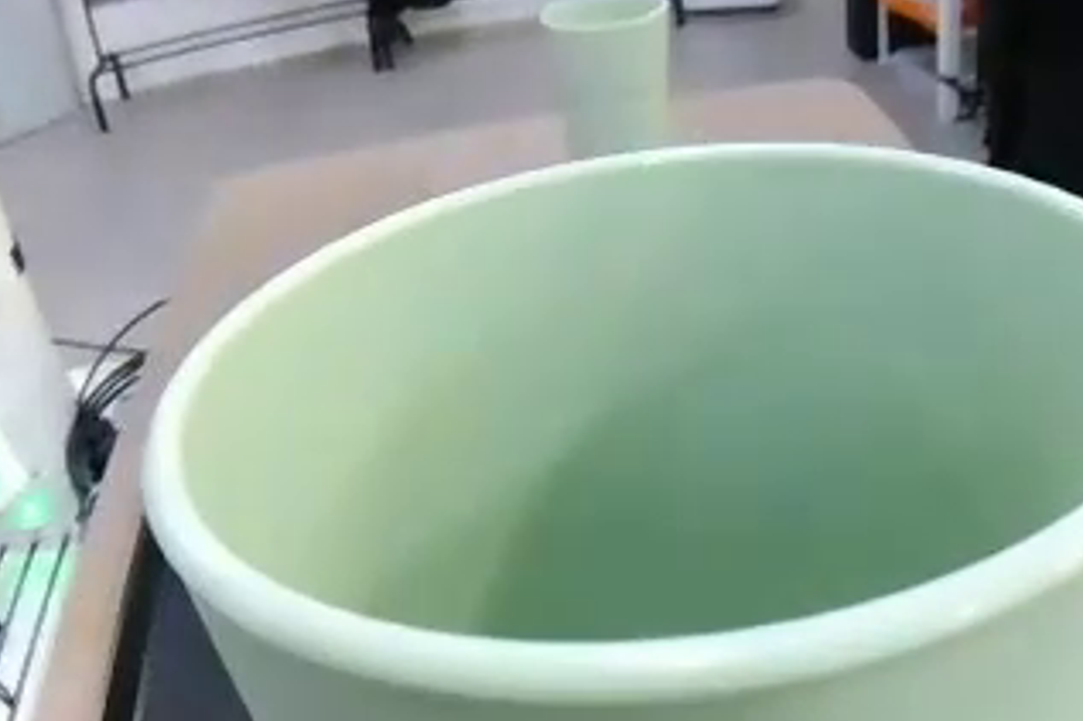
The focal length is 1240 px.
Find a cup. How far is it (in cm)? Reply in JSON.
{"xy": [609, 35], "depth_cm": 76.7}
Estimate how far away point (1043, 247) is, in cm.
10.3
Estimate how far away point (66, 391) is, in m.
0.928
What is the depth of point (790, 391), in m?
0.127
